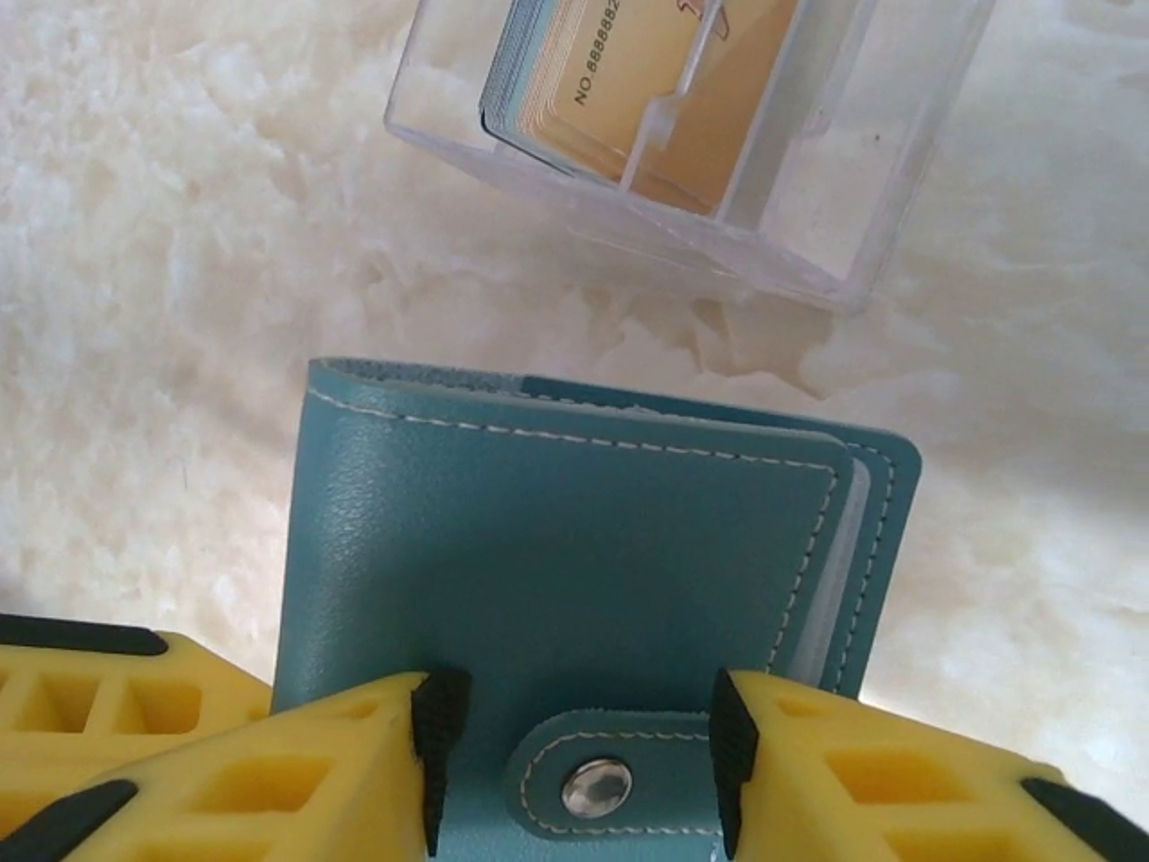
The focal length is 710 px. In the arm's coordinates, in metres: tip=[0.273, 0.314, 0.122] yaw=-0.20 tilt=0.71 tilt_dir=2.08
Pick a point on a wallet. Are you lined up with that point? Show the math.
Wallet: at (575, 557)
Spot straight below the gripper: (579, 705)
Error right in the image ≈ 0.002 m
Error up in the image ≈ 0.020 m
Image right, in the arm's axes = (cos(yaw), sin(yaw)) = (cos(-0.20), sin(-0.20)) = (0.980, -0.199)
Image up, in the arm's axes = (-sin(yaw), cos(yaw)) = (0.199, 0.980)
Move = error right · image right + error up · image up = 0.002 · (0.980, -0.199) + 0.020 · (0.199, 0.980) = (0.006, 0.019) m
Goal = tip + move = (0.273, 0.314) + (0.006, 0.019) = (0.279, 0.333) m
Length of the move = √(0.006² + 0.019²) = 0.01992 m
Lined up (within 0.02 m)? 0.01992 < 0.02, so yes
